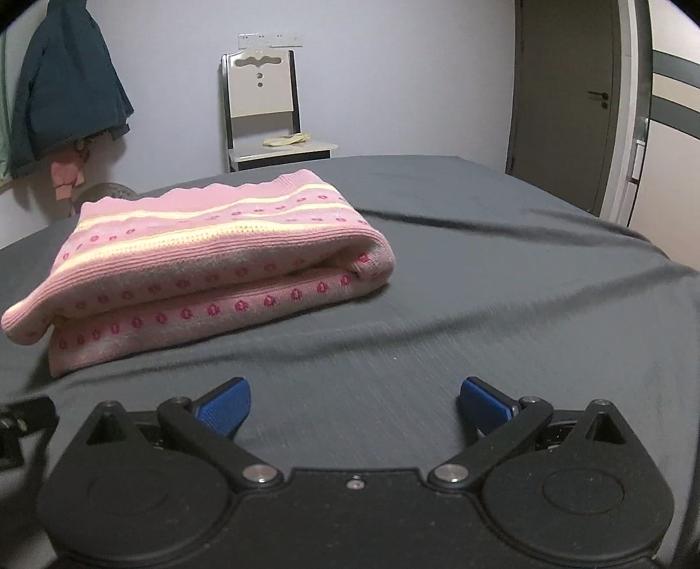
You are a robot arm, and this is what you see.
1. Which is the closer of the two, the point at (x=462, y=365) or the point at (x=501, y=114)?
point at (x=462, y=365)
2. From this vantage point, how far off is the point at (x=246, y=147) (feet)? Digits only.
4.5
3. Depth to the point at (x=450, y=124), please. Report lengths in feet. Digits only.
6.6
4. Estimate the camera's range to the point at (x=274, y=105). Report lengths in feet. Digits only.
4.6
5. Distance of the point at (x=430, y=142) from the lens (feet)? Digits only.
6.6
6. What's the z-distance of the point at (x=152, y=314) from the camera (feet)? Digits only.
0.6
